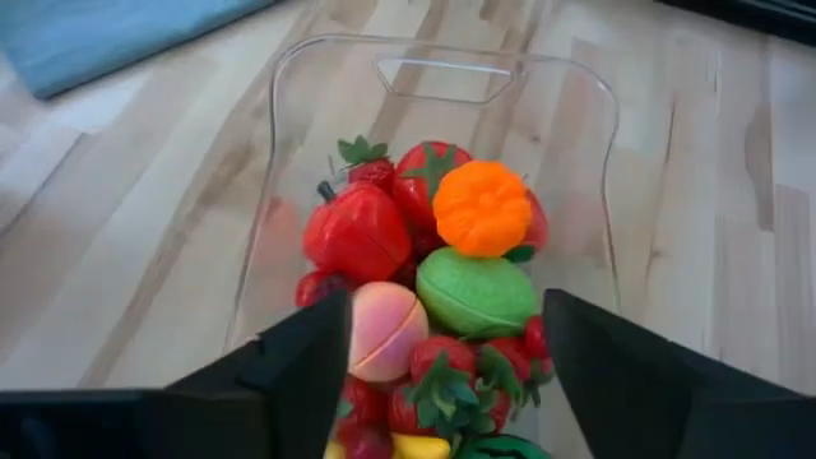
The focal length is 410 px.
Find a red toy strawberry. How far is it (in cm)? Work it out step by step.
Position in the image: (372, 166)
Edge pixels: (341, 154), (394, 170)
Size in the image = √((394 - 341)² + (170 - 154)²) = 55 px
Physical size ≈ 3.7 cm
Depth = focal length × physical size / size in the image = 410 × 3.7 / 55 = 27.6 cm
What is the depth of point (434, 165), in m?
0.24
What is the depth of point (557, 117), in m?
0.33
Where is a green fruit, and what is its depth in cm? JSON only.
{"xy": [477, 293], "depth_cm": 21.6}
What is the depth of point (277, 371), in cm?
6.3
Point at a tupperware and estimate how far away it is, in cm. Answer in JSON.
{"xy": [523, 107], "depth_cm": 33.3}
